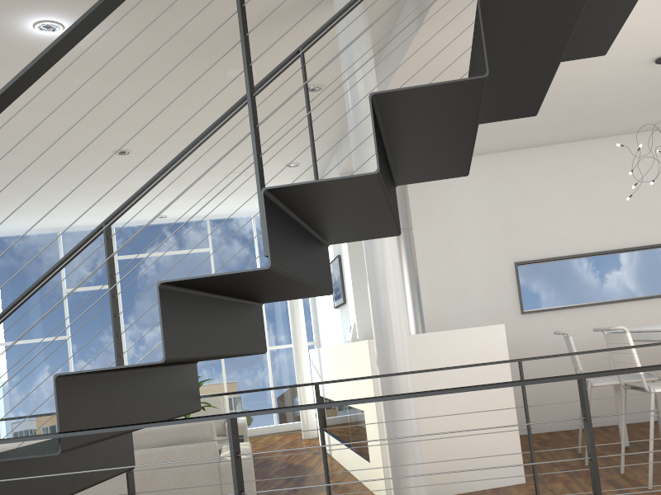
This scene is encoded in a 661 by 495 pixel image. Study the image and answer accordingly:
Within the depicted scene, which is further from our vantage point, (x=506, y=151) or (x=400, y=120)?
(x=506, y=151)

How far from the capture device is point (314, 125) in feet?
17.2

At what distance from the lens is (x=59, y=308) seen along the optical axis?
783cm

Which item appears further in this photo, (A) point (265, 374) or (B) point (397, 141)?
(A) point (265, 374)

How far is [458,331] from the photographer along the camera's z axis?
3.81 meters

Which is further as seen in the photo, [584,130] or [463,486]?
[584,130]

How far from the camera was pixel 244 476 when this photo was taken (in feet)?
11.5

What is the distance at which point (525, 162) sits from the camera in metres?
5.71

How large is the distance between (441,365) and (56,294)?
5356 mm

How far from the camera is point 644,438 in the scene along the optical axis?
4632 mm

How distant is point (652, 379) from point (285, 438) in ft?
13.5

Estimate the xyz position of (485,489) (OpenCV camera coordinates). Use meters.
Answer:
(0.80, 1.26, 3.70)

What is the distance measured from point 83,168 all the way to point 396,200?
3978 mm

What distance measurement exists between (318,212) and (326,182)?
1.04 ft

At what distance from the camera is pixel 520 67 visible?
1943mm

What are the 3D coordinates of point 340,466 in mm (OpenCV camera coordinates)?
(65, 1533, 5042)

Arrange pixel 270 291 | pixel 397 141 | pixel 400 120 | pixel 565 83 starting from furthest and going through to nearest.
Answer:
1. pixel 565 83
2. pixel 270 291
3. pixel 397 141
4. pixel 400 120

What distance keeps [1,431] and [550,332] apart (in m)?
5.58

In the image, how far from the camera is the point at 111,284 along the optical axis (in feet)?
8.20

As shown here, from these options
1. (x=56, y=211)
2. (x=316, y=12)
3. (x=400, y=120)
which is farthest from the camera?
(x=56, y=211)

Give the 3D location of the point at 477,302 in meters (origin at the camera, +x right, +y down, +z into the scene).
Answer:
(1.14, 0.43, 5.63)

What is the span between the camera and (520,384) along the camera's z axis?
4.47 feet

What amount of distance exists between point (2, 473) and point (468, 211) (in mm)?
4474
